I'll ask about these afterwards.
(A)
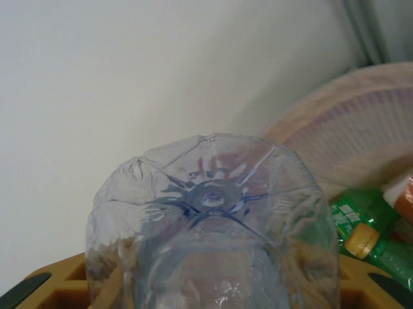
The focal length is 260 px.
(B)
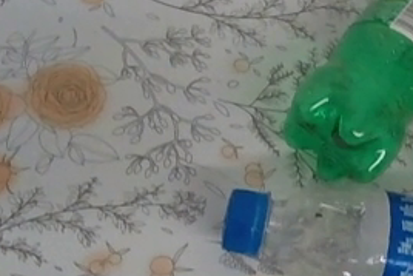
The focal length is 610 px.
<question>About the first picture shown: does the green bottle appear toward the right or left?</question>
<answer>right</answer>
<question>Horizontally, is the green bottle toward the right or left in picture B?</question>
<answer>right</answer>
